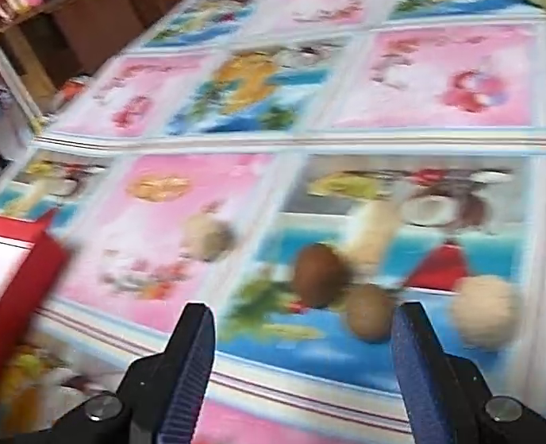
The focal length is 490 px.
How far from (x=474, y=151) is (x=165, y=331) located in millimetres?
177

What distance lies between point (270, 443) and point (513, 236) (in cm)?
12.9

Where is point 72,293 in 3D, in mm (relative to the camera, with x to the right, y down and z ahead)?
(-120, 44, 274)

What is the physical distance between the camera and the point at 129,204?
31.6 cm

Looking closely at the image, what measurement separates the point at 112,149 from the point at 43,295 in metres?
0.149

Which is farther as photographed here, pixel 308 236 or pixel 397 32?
pixel 397 32

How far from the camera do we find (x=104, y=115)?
434mm

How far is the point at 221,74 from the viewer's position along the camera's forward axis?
408mm

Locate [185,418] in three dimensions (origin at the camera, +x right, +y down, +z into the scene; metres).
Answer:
(-0.018, 0.039, 0.090)

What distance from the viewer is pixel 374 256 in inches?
8.33

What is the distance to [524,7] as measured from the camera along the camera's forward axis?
314 millimetres

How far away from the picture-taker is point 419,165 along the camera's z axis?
0.787 feet

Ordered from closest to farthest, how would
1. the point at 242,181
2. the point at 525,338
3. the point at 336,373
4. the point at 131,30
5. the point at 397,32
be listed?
1. the point at 525,338
2. the point at 336,373
3. the point at 242,181
4. the point at 397,32
5. the point at 131,30

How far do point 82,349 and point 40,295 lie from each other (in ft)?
0.197

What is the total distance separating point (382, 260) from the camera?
208mm

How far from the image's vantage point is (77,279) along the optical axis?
28.2cm

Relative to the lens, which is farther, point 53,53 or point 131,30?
point 53,53

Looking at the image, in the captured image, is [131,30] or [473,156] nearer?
[473,156]

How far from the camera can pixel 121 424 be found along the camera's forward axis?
0.076 m

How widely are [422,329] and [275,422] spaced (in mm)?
94

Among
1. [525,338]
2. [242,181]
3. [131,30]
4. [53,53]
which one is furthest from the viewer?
[53,53]

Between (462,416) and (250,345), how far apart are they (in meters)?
0.138

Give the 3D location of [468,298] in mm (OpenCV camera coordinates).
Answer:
(68, 27, 160)
